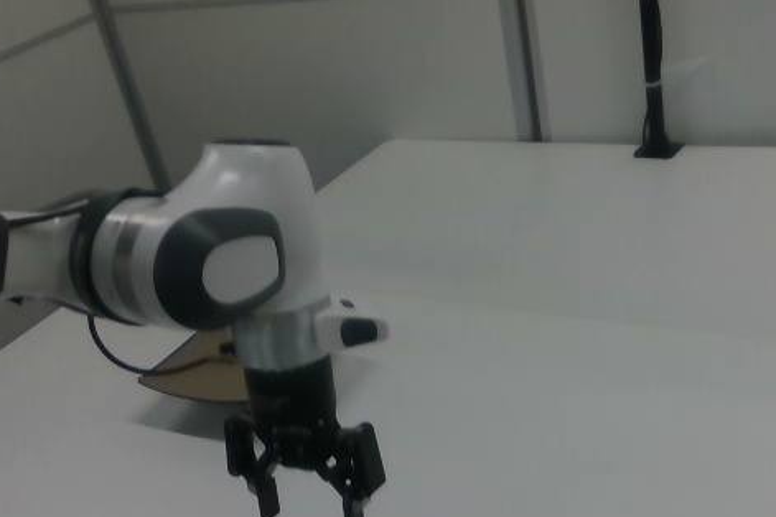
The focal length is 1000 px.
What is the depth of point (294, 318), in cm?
79.9
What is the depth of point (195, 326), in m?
0.725
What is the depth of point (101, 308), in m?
0.762
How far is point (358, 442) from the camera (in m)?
0.838
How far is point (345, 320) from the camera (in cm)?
82.5
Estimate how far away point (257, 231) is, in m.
0.734
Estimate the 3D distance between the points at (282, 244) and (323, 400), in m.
0.145
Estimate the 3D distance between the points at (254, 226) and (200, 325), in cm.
8.3
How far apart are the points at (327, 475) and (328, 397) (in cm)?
6.8
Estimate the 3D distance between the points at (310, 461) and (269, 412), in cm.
6.1
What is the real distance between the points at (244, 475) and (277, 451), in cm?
6.5
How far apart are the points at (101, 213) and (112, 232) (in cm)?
3.2
